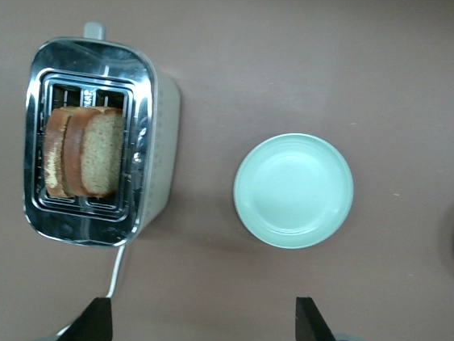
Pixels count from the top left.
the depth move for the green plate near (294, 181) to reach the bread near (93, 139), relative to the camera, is closer
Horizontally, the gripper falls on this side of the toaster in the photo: right
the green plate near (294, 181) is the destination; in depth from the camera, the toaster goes farther
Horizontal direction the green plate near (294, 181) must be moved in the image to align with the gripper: left.
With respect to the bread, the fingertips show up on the right side of the frame.
